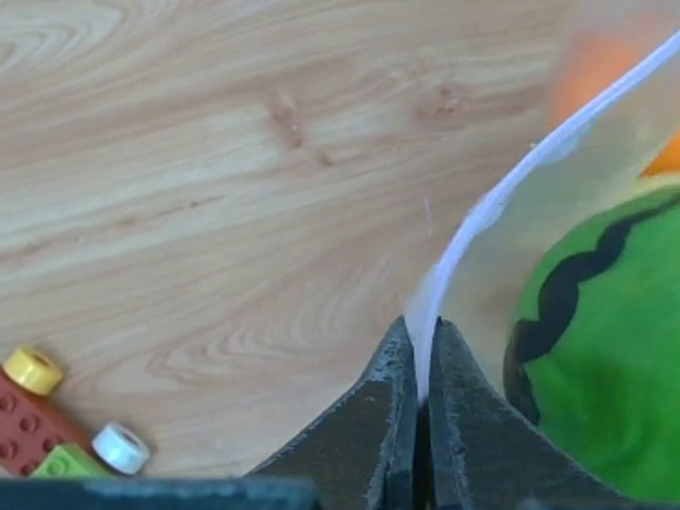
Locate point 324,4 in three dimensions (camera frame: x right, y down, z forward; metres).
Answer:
(-0.008, -0.147, 0.469)

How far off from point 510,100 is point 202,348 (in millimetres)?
218

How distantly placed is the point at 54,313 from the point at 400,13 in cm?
25.5

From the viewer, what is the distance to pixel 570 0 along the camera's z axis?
450 millimetres

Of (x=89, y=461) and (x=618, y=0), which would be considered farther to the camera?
(x=618, y=0)

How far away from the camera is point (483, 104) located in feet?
1.46

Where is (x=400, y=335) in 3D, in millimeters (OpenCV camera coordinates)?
(10, 13, 133)

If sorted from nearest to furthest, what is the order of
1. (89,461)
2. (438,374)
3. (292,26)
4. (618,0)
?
(438,374), (89,461), (618,0), (292,26)

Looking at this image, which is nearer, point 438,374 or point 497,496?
point 497,496

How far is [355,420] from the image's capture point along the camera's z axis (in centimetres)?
9.7

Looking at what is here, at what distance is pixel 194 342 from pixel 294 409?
0.213 ft

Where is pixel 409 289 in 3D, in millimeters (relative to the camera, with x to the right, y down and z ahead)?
(38, 18, 430)

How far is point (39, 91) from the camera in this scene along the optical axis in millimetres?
480

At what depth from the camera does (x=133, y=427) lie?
43.5 centimetres

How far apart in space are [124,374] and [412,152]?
19.6 cm

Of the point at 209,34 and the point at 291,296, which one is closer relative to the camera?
the point at 291,296

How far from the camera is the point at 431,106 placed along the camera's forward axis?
1.471 ft

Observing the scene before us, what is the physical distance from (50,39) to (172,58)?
0.07m

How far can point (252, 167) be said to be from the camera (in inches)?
17.92

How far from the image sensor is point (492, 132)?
44.1 centimetres

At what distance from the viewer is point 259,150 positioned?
0.46m

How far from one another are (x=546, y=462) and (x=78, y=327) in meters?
0.40

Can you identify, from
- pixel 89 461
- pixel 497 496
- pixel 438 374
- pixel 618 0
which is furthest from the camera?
pixel 618 0
